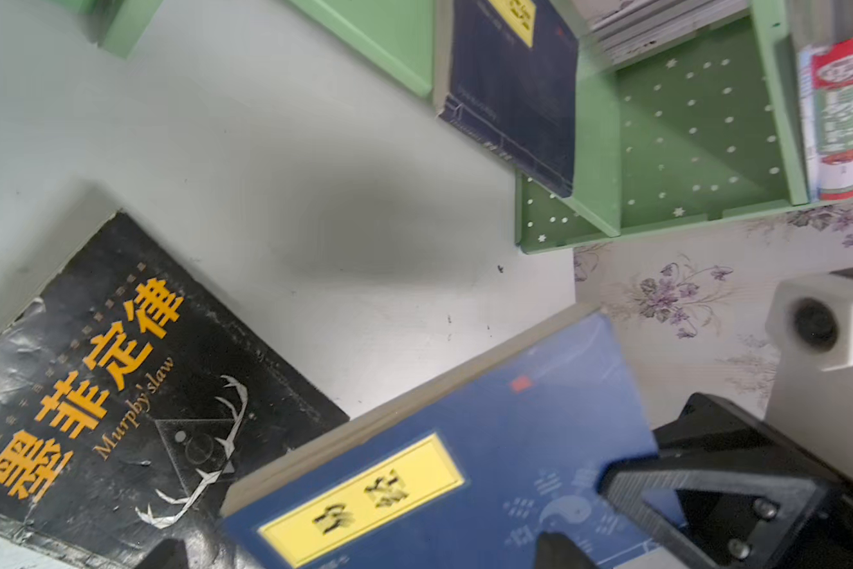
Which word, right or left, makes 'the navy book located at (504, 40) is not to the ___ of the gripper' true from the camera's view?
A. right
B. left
B

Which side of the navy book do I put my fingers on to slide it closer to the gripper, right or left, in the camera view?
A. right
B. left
A

